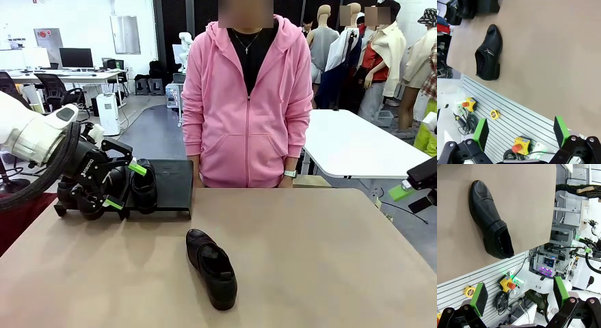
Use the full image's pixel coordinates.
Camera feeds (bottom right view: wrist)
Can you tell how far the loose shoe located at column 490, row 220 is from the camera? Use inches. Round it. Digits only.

14

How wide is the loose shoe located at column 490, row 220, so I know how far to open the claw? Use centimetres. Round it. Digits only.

8

